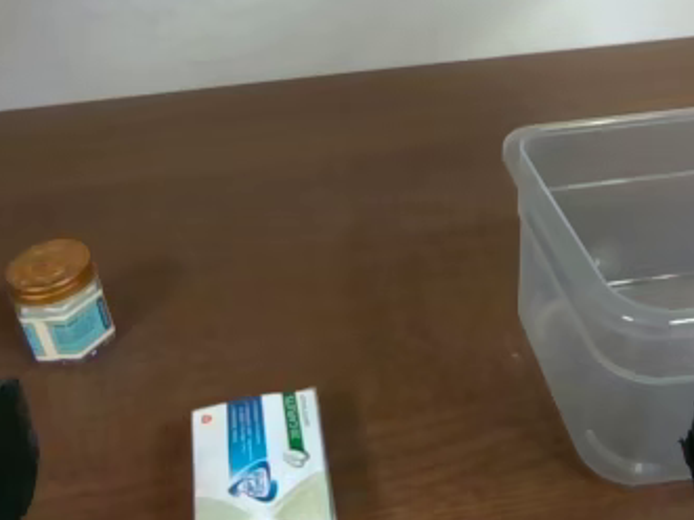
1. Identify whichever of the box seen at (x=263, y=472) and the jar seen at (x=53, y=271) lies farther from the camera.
the jar
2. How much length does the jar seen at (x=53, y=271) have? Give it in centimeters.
6.0cm
